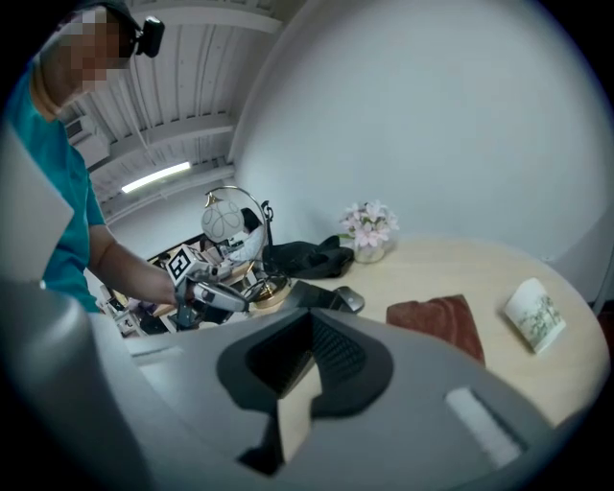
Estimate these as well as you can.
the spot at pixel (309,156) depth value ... 1.214 m
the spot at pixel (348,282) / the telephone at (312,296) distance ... 0.183 m
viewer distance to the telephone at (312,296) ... 0.250 m
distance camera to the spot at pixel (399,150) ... 0.678 m
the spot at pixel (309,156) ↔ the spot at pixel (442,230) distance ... 1.192 m
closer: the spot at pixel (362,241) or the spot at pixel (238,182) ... The spot at pixel (362,241)
